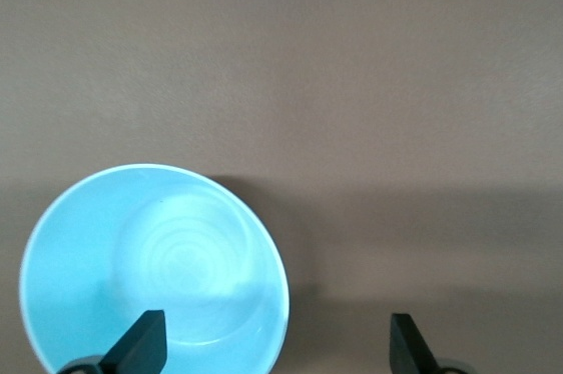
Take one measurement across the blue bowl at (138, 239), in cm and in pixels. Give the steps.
Physical size ~ 11.8 cm
Edge pixels: (36, 226), (277, 355)
Apparent size = sqrt((277 - 36)**2 + (355 - 226)**2) = 273 px
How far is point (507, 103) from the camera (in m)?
0.197
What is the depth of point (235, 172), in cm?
20.7
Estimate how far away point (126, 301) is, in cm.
20.8
